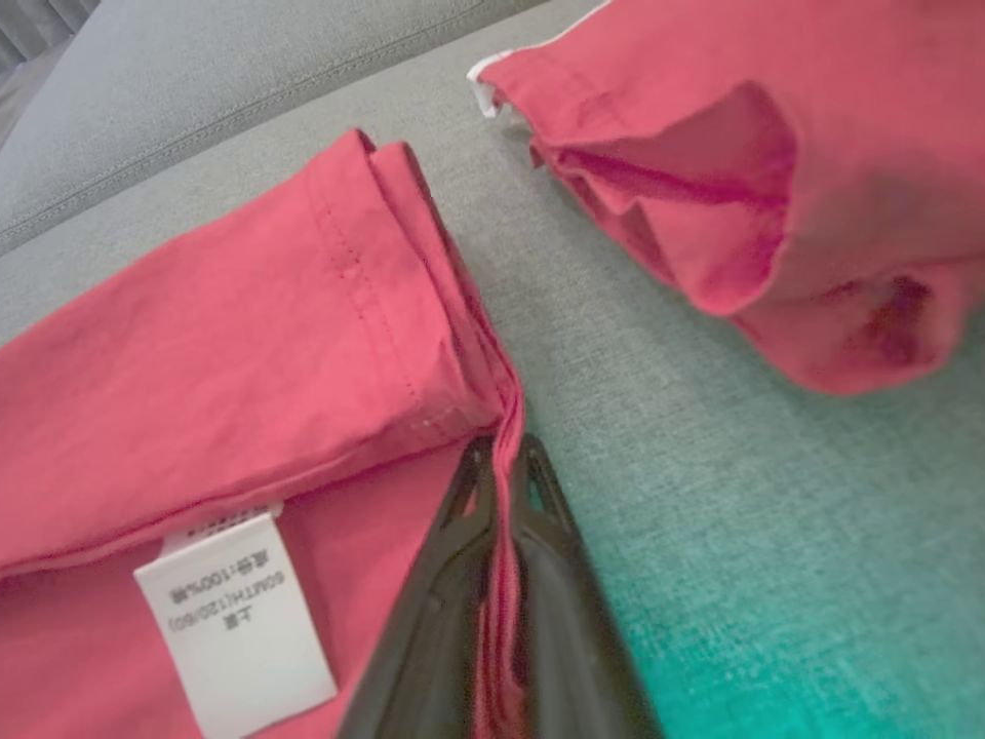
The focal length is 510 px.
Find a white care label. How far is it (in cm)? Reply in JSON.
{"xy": [221, 586], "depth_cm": 9.3}
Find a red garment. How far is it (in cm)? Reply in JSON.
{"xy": [840, 157], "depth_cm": 6.0}
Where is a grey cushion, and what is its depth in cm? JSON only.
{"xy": [180, 70], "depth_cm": 39.5}
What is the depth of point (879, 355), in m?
0.080
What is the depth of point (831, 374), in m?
0.083
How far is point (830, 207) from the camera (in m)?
0.062
